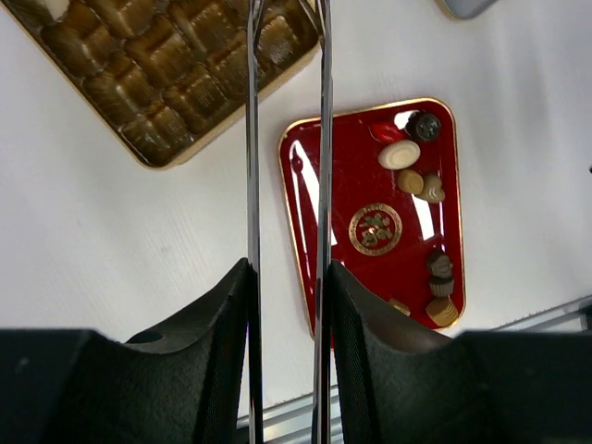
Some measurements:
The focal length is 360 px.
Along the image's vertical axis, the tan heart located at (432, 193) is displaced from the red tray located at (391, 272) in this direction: up.
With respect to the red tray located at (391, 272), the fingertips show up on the left side of the frame.
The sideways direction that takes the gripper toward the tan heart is right.
